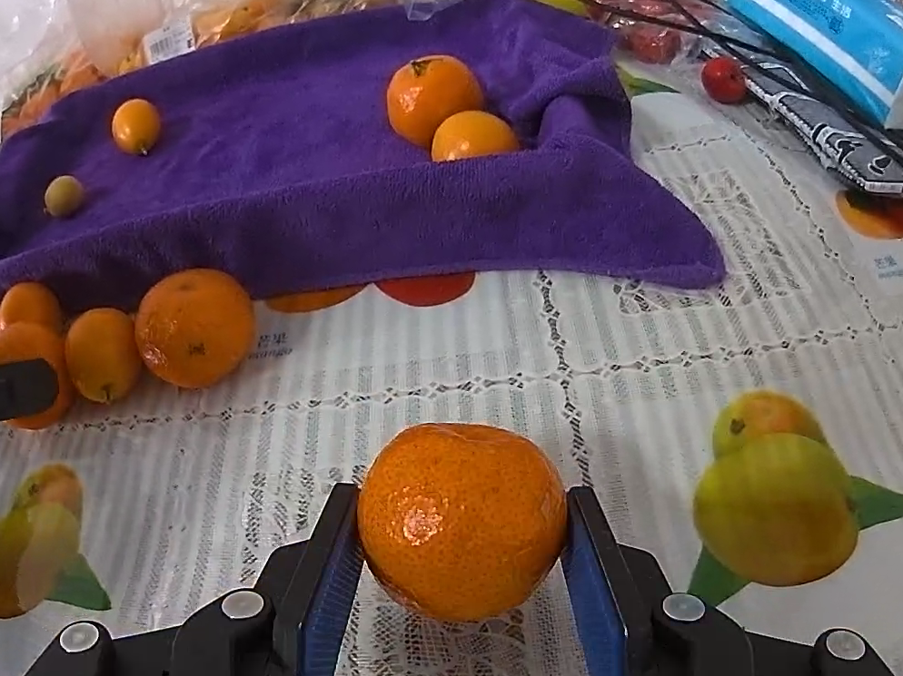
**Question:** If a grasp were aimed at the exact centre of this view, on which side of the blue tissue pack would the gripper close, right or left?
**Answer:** left

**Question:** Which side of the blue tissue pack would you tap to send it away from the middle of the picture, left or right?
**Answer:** left

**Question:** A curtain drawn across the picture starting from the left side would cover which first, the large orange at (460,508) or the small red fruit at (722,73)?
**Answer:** the large orange

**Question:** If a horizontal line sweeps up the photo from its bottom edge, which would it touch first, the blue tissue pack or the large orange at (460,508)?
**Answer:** the large orange

